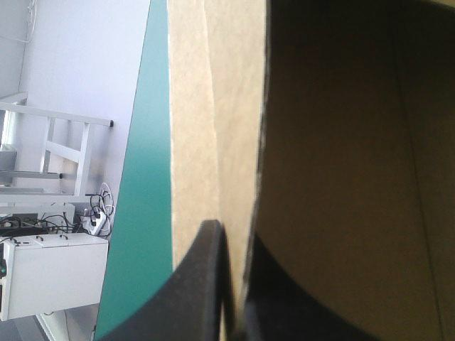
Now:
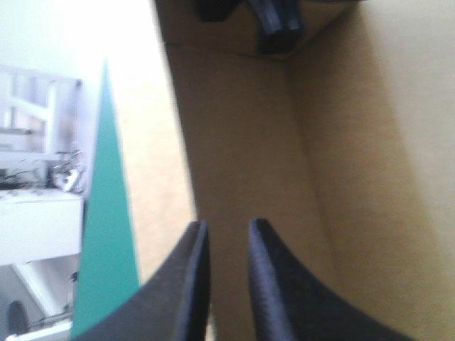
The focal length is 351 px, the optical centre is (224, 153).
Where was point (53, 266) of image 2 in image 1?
[75, 316]
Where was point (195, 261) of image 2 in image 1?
on the gripper
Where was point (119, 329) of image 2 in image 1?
on the gripper
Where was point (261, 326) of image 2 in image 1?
on the gripper
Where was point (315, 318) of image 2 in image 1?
on the gripper
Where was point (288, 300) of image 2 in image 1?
on the gripper
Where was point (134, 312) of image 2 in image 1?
on the gripper
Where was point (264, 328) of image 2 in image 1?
on the gripper
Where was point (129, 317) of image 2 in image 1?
on the gripper
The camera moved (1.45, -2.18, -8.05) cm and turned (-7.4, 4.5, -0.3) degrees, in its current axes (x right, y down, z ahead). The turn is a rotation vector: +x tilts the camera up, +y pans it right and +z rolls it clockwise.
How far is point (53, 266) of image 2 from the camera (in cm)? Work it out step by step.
Same point in image 1: (75, 316)
Lens distortion: small
Without the rotation = (75, 316) rotated by (7.4, -4.5, 0.3) degrees = (49, 268)
Disparity in x = 49 - 53 = -4 px, too small to triangulate
Depth ~ 282.1 cm
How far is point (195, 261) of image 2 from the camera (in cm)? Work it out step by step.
Same point in image 1: it moves with the camera, so can't triangulate
Depth ~ 8.9 cm
